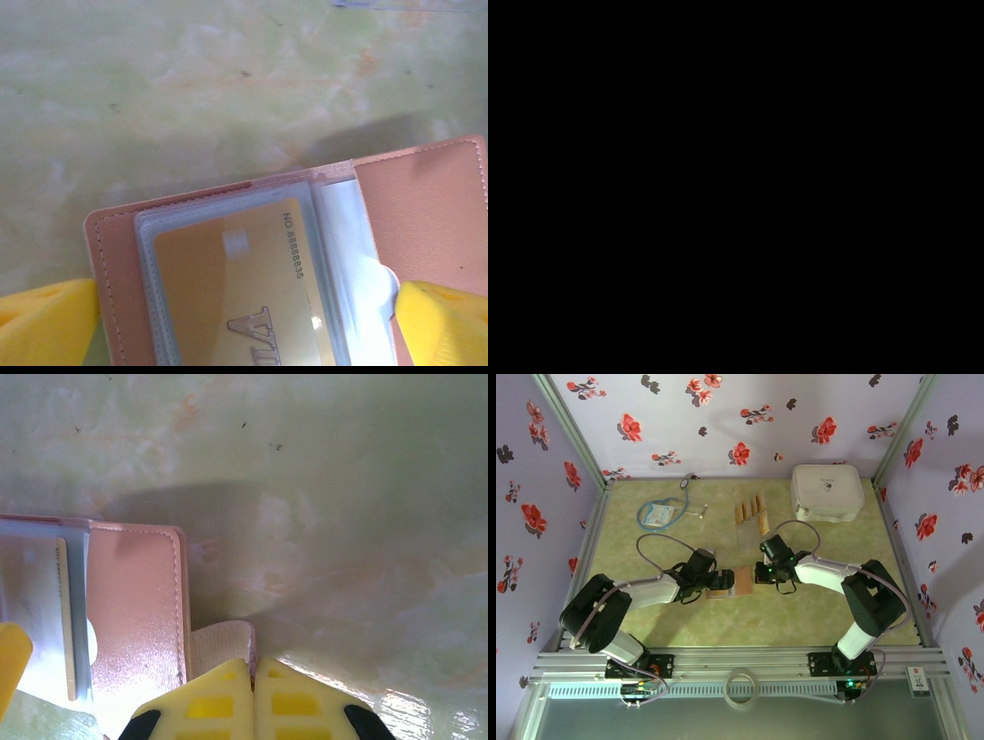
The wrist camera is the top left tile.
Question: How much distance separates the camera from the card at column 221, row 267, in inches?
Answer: I'd say 3.8 inches.

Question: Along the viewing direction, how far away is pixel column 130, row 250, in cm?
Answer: The depth is 9.7 centimeters.

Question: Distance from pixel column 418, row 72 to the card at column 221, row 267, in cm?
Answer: Best guess: 14.5 centimeters.

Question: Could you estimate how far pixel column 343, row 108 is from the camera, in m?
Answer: Looks like 0.139 meters.

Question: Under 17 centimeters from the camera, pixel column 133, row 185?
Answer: Yep

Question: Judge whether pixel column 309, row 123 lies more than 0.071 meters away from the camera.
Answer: Yep

